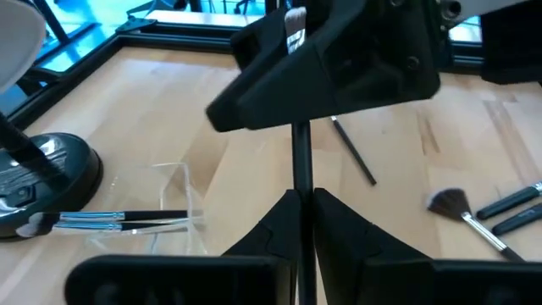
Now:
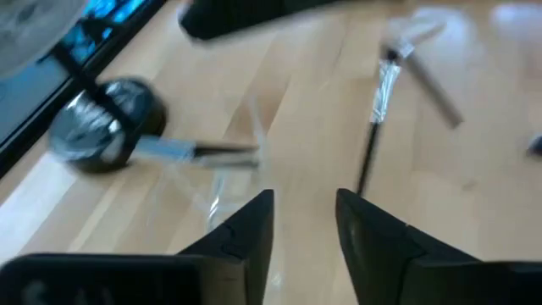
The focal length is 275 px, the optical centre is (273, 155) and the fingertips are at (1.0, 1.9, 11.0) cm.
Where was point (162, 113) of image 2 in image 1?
[97, 171]
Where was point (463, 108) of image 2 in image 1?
[378, 170]
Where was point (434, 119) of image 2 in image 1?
[357, 176]
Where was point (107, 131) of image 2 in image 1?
[32, 192]
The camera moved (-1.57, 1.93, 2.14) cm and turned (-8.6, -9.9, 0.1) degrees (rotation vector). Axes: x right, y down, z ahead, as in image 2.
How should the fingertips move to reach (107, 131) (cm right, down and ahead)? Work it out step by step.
In image 1: (32, 192)
Lens distortion: small
Corrected for the turn = (32, 192) rotated by (8.6, 9.9, -0.1) degrees = (107, 149)
Shift in y = 149 - 131 = 18 px
Pixels from centre = 149 - 155 = -6 px
Depth = (focal length * move down - pixels from centre * move ahead) / shift = (275 * 1.93 - (-6) * 2.14) / 18 = (530.75 - (-12.84)) / 18 = 543.59 / 18 = 30.2 cm
Right of the camera ≈ -18.4 cm
Down from the camera ≈ -2.6 cm
Offset = (right, down, depth) - fingertips = (-18.4, -2.6, 30.2) - (1.0, 1.9, 11.0) = (-19.4, -4.5, 19.2) cm
Between the fingers? no
